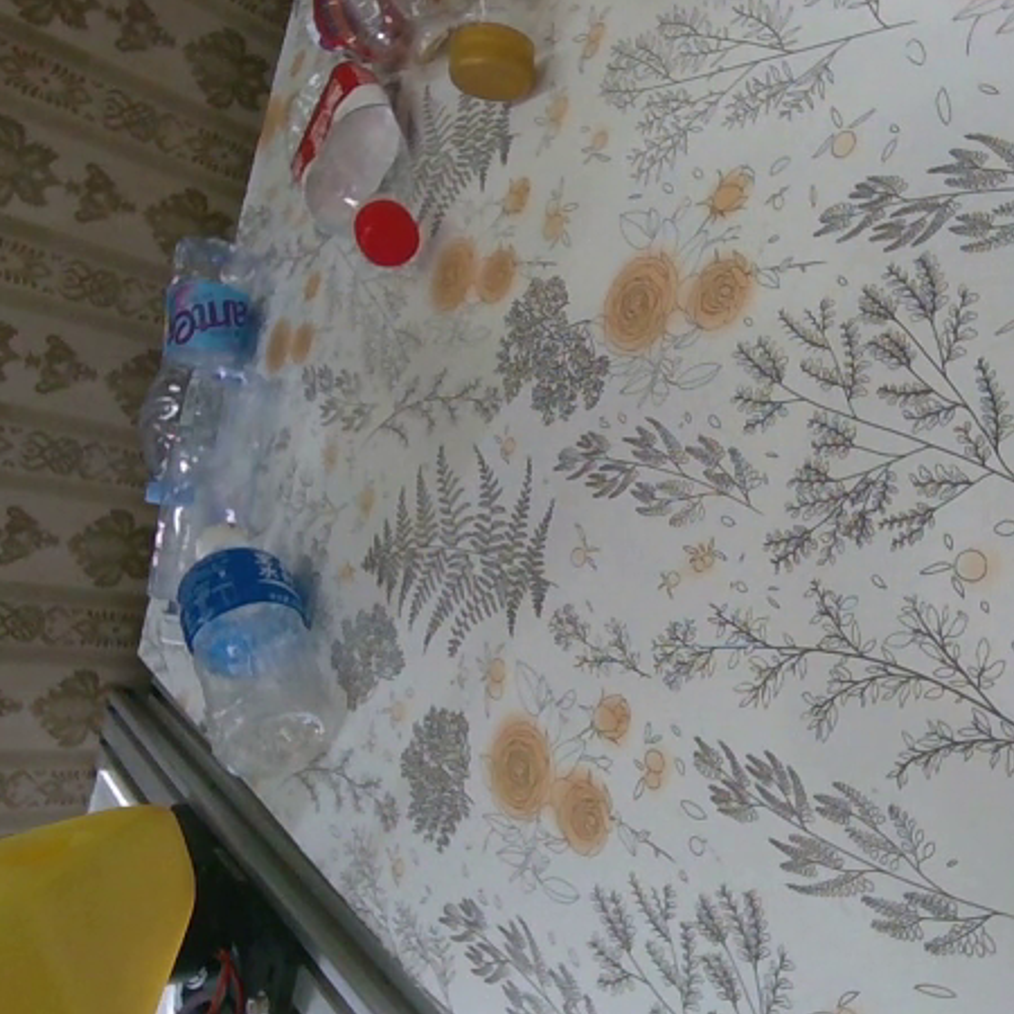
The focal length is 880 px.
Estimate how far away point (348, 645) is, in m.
0.47
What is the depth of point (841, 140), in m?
0.29
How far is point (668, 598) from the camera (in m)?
0.32
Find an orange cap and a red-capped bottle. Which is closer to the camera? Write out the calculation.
Orange cap: pixel (492, 61), depth ~ 41.0 cm
Red-capped bottle: pixel (343, 138), depth ~ 50.9 cm
Comparison: 41.0 < 50.9
Closer to the camera: orange cap
